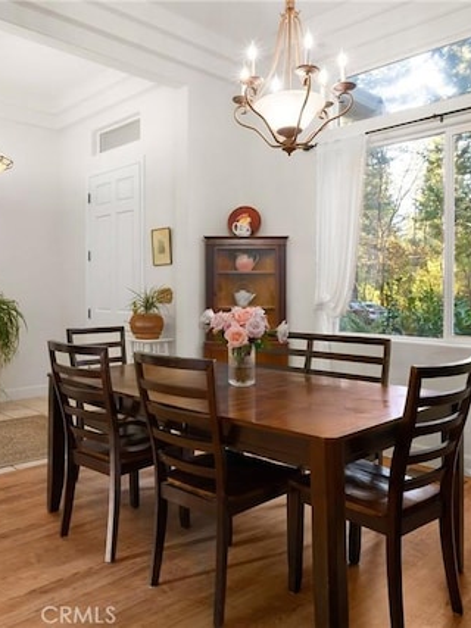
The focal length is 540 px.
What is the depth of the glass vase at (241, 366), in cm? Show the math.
Opposite edges: (241, 346), (241, 386)
True span ~ 19.8 cm
Span in the image = 386 - 346 = 40 px
Distance = focal length * true span / span in the image = 540 * 19.8 / 40 = 267.3 cm
